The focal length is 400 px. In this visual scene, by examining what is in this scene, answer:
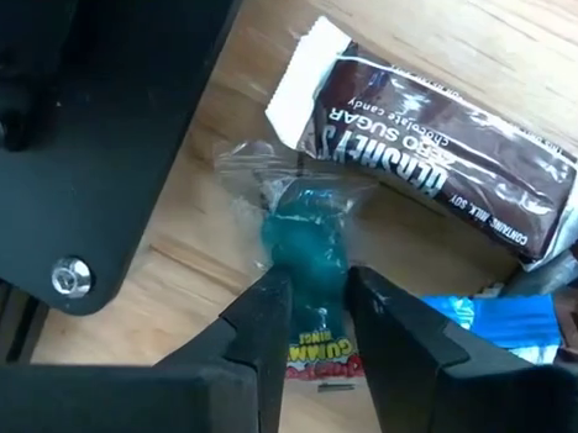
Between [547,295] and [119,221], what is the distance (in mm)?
97

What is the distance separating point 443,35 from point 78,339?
0.423 ft

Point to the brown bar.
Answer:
(436, 159)

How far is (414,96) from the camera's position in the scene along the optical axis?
8.3cm

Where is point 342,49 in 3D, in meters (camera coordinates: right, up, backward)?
(0.012, 0.037, -0.087)

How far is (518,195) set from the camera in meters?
0.081

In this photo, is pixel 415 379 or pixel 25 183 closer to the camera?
pixel 415 379

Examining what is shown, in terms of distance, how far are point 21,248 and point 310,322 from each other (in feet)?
0.236

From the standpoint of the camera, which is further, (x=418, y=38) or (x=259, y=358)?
(x=418, y=38)

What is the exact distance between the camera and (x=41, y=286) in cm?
9.6

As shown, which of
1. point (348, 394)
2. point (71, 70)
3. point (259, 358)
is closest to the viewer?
point (259, 358)

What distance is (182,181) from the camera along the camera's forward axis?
0.344 ft

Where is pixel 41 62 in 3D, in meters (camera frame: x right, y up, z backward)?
(-0.040, 0.025, -0.064)

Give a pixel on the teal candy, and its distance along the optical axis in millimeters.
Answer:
(308, 244), 100 millimeters

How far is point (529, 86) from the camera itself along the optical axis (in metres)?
0.086

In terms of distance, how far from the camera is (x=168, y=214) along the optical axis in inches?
4.23

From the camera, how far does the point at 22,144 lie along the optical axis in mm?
77

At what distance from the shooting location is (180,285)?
11.1 cm
